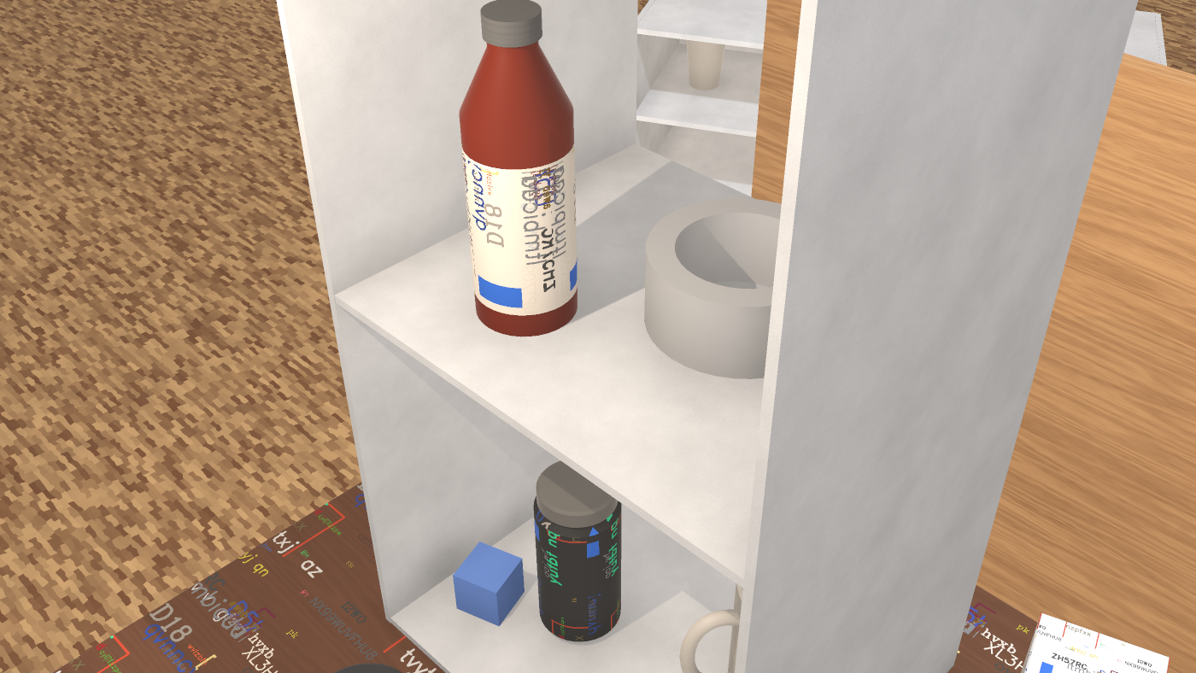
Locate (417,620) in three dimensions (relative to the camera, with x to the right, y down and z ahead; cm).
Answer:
(-13.4, 21.0, 88.6)

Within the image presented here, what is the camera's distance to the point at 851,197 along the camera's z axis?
437 mm

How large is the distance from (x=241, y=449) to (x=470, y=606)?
1254mm

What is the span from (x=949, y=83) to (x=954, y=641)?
1.637ft

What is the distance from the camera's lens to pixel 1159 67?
92.3cm

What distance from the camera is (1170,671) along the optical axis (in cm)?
116.0

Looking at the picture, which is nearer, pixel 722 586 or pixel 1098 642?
pixel 1098 642

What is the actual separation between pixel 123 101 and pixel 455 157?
264.3 centimetres

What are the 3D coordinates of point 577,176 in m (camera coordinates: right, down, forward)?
(-0.014, -0.109, 0.817)

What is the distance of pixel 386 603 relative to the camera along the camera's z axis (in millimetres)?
879

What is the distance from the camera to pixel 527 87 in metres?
0.595

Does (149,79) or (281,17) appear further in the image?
(149,79)

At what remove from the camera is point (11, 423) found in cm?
208.8

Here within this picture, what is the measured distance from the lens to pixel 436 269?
0.729 meters

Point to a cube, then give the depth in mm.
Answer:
(489, 583), 865 mm

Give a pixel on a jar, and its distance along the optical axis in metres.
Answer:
(577,554), 0.806 metres

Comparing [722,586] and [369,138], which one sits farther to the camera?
[722,586]

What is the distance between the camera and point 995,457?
710mm

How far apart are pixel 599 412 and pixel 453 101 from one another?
21.6cm
